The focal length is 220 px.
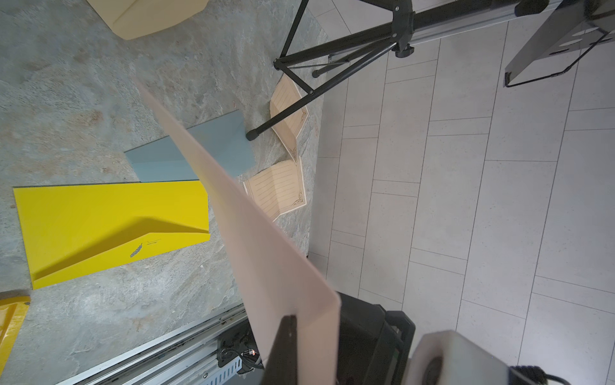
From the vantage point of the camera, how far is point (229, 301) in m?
0.48

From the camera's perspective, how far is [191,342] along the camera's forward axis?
419 mm

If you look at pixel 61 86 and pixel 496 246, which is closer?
pixel 61 86

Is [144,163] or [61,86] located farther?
[144,163]

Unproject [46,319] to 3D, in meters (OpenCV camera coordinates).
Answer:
(-0.302, 0.130, 0.255)

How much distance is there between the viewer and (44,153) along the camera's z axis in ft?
0.78

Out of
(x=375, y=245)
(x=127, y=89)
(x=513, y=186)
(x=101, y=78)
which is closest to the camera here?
(x=101, y=78)

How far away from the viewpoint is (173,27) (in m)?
0.32

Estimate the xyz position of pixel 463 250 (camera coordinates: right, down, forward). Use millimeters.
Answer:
(422, 115, 548)

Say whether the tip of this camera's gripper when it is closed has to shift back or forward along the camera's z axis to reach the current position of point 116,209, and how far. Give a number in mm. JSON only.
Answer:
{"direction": "forward", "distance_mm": 200}

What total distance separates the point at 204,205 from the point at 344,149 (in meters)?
0.49

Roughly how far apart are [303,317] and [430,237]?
23.88 inches

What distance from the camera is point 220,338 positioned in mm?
464

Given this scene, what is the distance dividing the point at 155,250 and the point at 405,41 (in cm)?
49.2

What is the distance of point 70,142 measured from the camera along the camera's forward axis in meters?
0.25

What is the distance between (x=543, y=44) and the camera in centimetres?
24.2

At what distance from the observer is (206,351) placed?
44.5 centimetres

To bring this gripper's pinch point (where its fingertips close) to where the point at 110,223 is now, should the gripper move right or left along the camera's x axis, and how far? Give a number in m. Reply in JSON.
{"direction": "left", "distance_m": 0.256}

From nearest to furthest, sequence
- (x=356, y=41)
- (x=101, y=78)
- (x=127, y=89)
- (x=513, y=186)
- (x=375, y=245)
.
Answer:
(x=101, y=78)
(x=127, y=89)
(x=356, y=41)
(x=513, y=186)
(x=375, y=245)

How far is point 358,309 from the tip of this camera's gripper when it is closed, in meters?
0.10

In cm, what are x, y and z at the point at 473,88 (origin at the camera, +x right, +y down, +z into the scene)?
(43.2, -26.4, 52.8)

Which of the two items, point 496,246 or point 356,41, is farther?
point 496,246

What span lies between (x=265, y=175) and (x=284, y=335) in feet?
1.50

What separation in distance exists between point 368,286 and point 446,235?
0.27m

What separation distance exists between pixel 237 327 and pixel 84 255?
332mm

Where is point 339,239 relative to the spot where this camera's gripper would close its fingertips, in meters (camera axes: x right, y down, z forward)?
(0.140, 0.071, 0.643)

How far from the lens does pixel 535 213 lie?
1.555 ft
